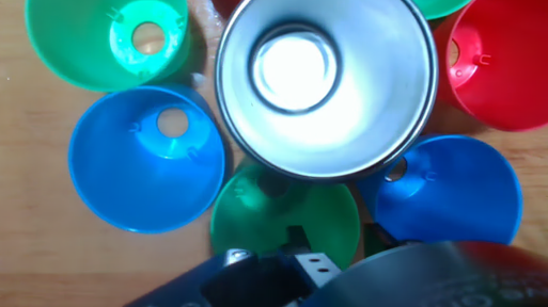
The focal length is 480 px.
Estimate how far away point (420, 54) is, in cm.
20.5
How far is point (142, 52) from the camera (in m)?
0.325
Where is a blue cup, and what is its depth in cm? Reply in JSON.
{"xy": [145, 174], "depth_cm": 30.5}
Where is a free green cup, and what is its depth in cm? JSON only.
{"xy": [266, 203], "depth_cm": 34.0}
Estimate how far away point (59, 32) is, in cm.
25.6
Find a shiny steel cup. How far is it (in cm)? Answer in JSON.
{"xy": [326, 58], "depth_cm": 32.6}
